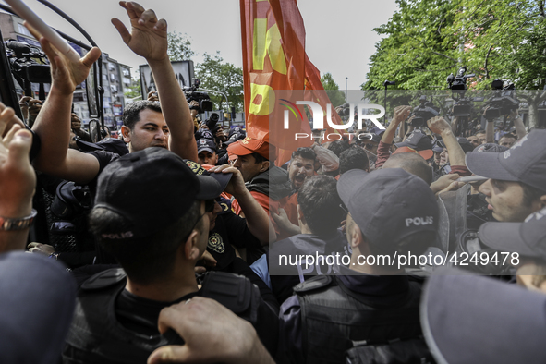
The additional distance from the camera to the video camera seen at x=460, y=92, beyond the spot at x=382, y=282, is one hundred forty-two centimetres.
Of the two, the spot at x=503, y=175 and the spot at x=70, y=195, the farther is the spot at x=70, y=195.
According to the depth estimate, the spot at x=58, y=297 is ninety-two centimetres from the camera.
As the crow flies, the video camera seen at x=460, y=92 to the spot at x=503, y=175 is one hundred fifty-six centimetres.
